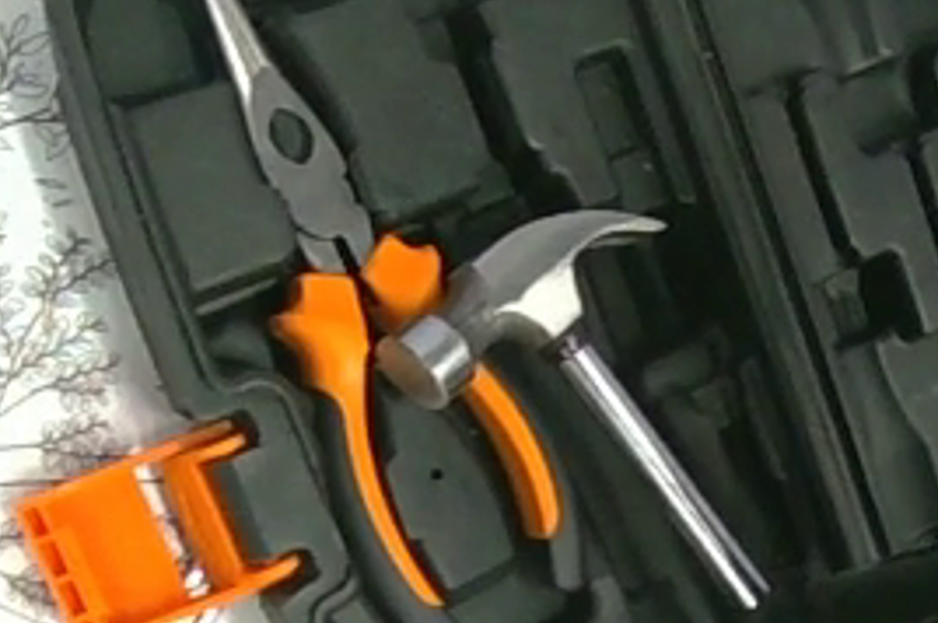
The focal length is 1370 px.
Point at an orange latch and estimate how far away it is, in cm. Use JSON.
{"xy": [117, 572], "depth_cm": 28.5}
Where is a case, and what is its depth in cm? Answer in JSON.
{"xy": [792, 19], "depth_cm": 36.6}
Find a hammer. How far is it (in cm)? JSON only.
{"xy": [512, 292], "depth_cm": 29.8}
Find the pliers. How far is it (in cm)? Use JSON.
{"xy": [365, 271], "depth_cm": 29.8}
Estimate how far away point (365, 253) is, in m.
0.298
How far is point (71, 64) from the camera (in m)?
0.257
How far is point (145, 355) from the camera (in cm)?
29.7
